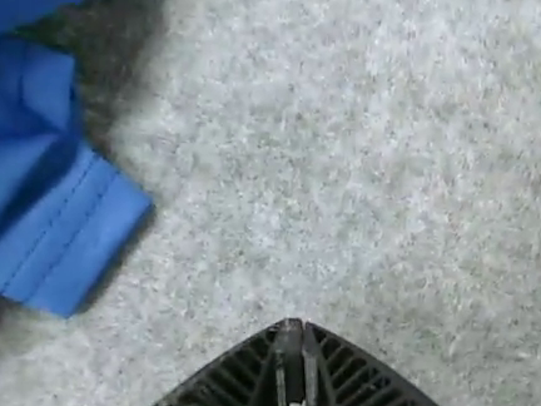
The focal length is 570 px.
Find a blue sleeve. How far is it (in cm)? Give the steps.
Location: (36, 214)
Opposite edges: (42, 48), (42, 308)
Size in the image = 308 - 48 = 260 px
Actual size ~ 6.0 cm
Distance = focal length * actual size / size in the image = 570 * 6.0 / 260 = 13.2 cm
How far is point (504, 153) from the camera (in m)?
0.160
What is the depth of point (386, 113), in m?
0.157
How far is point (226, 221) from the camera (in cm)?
15.1
